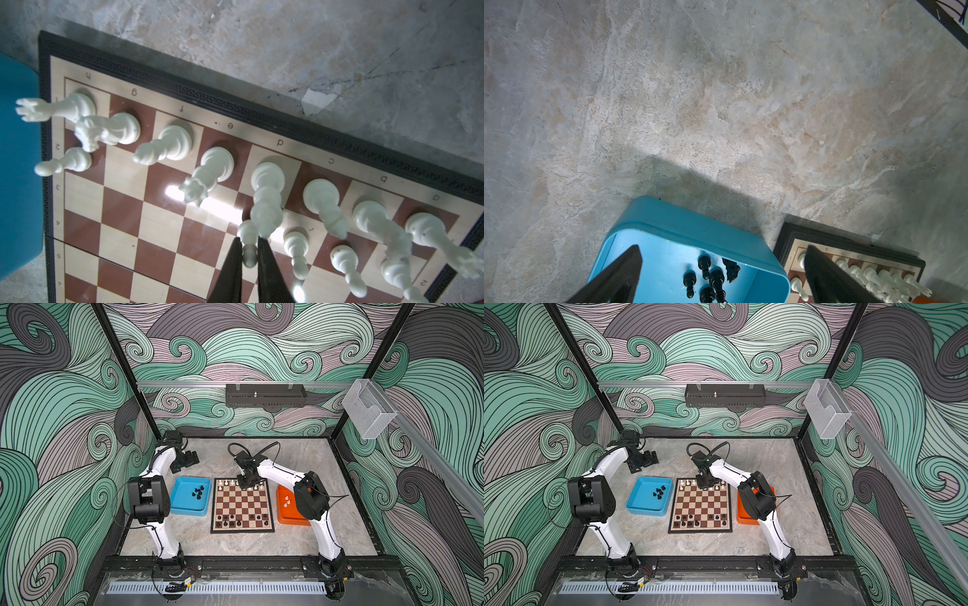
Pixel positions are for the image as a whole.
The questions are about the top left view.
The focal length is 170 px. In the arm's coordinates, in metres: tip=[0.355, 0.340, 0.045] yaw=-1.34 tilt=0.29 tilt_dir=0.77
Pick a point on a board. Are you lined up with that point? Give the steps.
Board: at (157, 222)
Spot straight below the gripper: (246, 247)
Error right in the image ≈ -0.069 m
Error up in the image ≈ -0.006 m (measured parallel to the ground, though from here the point appears above the landing spot)
Image right, in the arm's axes = (cos(yaw), sin(yaw)) = (cos(-1.34), sin(-1.34)) = (0.229, -0.973)
Image up, in the arm's axes = (-sin(yaw), cos(yaw)) = (0.973, 0.229)
Move = error right * image right + error up * image up = -0.069 * (0.229, -0.973) + (-0.006) * (0.973, 0.229) = (-0.022, 0.066) m
New position = tip + move = (0.355, 0.340) + (-0.022, 0.066) = (0.333, 0.406) m
Distance to move = sqrt((-0.022)^2 + 0.066^2) = 0.070 m
Lined up (within 0.02 m)? 0.070 >= 0.02, so no
